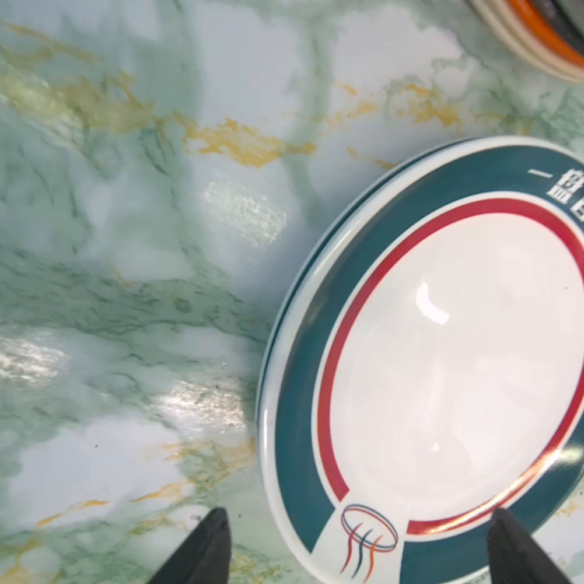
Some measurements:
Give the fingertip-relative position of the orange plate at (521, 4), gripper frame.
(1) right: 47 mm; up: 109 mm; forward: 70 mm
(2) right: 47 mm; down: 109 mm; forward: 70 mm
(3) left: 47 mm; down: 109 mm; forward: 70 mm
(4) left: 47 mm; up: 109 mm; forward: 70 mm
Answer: (1)
